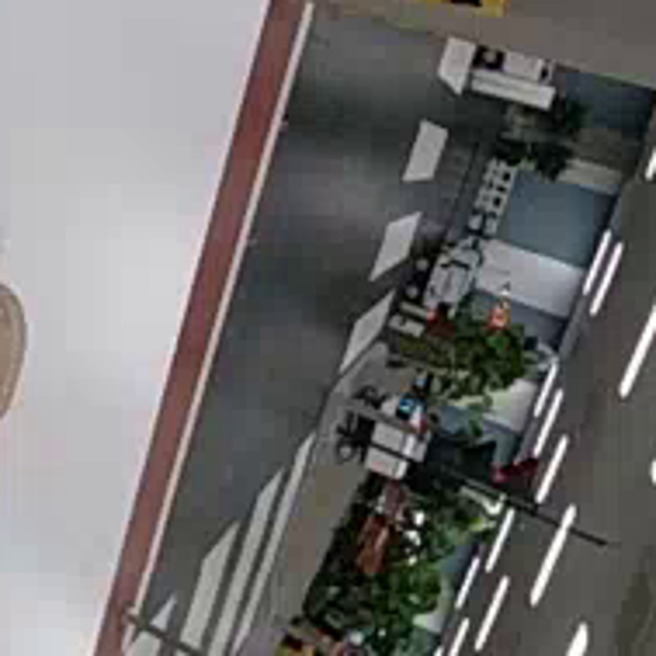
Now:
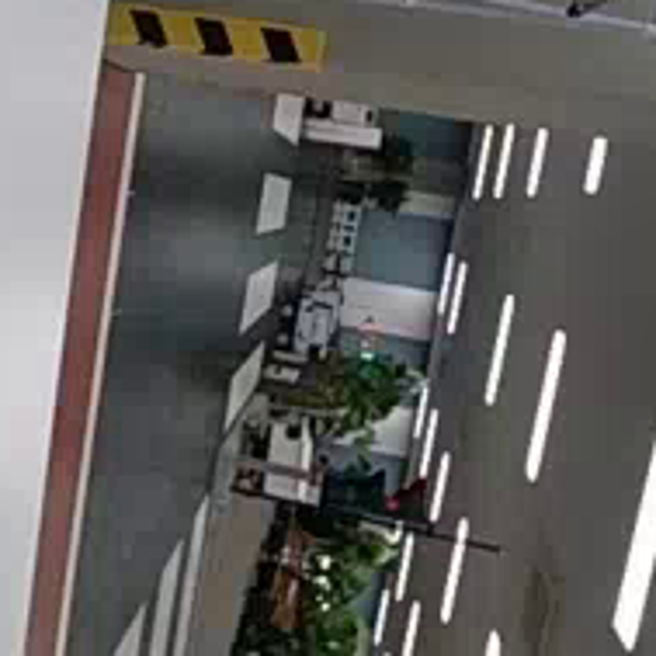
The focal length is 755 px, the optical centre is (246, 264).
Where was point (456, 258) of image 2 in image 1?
[613, 237]
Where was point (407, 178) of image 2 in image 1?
[573, 144]
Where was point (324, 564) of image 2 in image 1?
[417, 519]
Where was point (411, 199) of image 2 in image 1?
[574, 167]
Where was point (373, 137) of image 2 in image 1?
[544, 95]
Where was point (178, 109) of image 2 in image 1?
[343, 44]
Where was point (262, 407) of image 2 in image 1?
[380, 356]
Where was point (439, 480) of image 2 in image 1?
[552, 462]
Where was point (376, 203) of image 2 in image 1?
[535, 166]
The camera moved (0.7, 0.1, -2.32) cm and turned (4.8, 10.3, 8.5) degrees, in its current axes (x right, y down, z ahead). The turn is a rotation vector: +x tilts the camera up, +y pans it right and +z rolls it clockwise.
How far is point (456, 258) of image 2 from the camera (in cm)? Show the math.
Same point in image 1: (613, 237)
Lens distortion: small
Without the rotation = (613, 237) rotated by (-4.8, -10.3, -8.5) degrees = (454, 259)
Disparity in x = 454 - 456 = -2 px, too small to triangulate
Depth by eye ~ 1292.2 cm
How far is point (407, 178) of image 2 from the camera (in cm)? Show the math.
Same point in image 1: (573, 144)
Lens distortion: small
Without the rotation = (573, 144) rotated by (-4.8, -10.3, -8.5) degrees = (405, 179)
Disparity in x = 405 - 407 = -2 px, too small to triangulate
Depth by eye ~ 1364.0 cm
